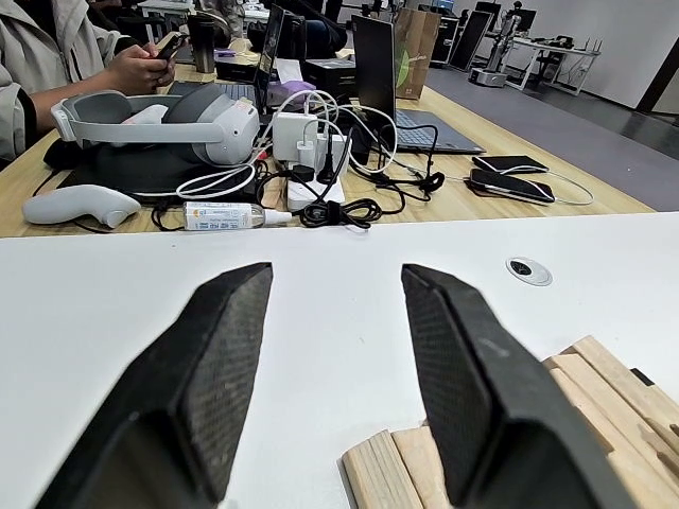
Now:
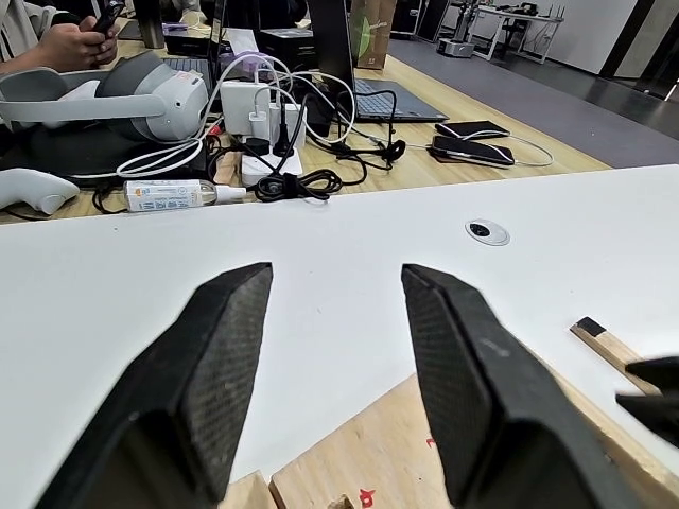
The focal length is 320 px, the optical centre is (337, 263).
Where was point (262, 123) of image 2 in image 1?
[309, 152]
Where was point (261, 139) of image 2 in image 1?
[307, 167]
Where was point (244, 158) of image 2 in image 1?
[290, 184]
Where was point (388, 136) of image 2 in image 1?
[426, 167]
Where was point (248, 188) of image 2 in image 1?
[293, 213]
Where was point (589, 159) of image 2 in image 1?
[630, 200]
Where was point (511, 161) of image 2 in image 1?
[551, 199]
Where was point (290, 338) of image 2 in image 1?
[333, 366]
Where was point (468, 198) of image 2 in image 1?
[507, 234]
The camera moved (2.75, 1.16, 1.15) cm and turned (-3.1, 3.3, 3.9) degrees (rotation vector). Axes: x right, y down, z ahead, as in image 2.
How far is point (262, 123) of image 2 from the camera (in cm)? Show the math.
Match in image 1: (309, 152)
Lens distortion: small
Corrected for the turn = (309, 152) rotated by (3.1, -3.3, -3.9) degrees = (281, 134)
Parallax in x = 281 - 262 = 19 px
Pixels from centre = 281 - 337 = -56 px
Depth = (focal length · move right - pixels from centre · move ahead) / parallax = (320 · 2.75 - (-56) · 1.15) / 19 = (880 - (-64.4)) / 19 = 944.4 / 19 = 49.7 cm
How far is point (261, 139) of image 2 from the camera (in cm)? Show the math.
Match in image 1: (307, 167)
Lens distortion: small
Corrected for the turn = (307, 167) rotated by (3.1, -3.3, -3.9) degrees = (280, 150)
Parallax in x = 280 - 261 = 19 px
Pixels from centre = 280 - 337 = -57 px
Depth = (focal length · move right - pixels from centre · move ahead) / parallax = (320 · 2.75 - (-57) · 1.15) / 19 = (880 - (-65.55)) / 19 = 945.55 / 19 = 49.8 cm
